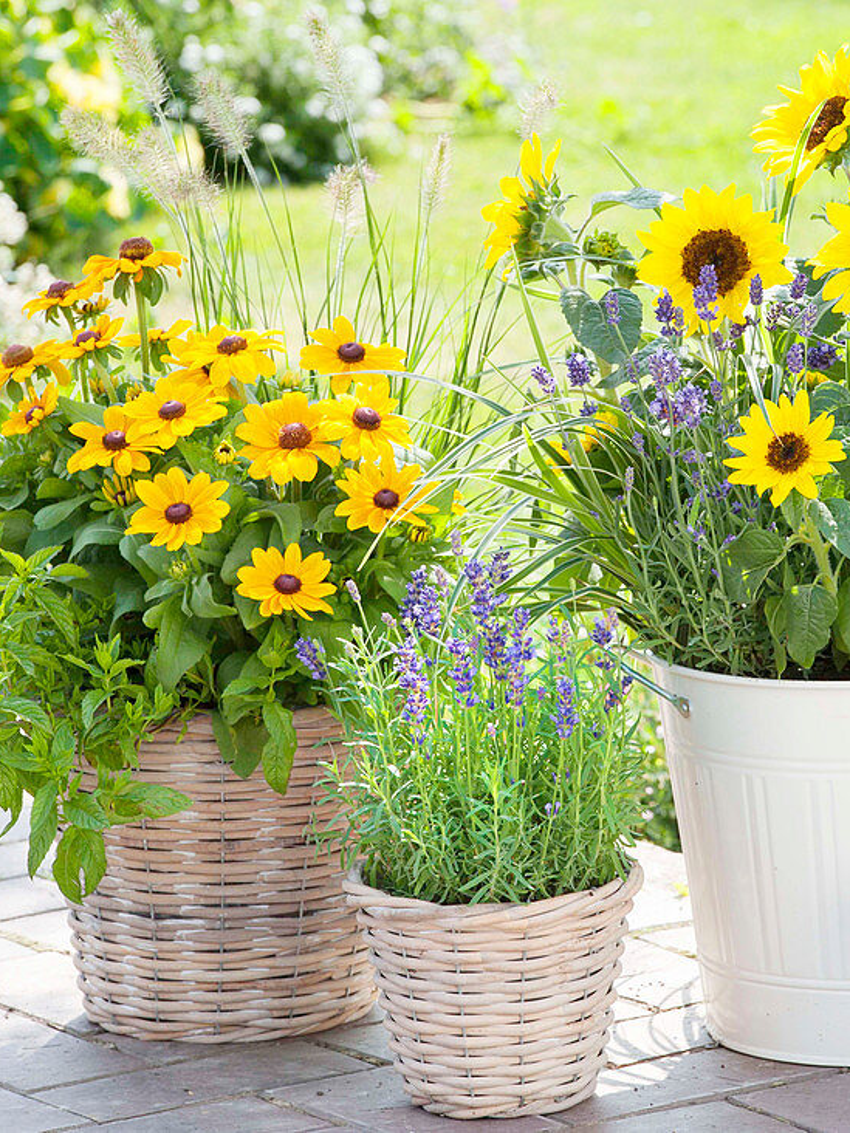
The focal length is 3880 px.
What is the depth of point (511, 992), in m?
4.387
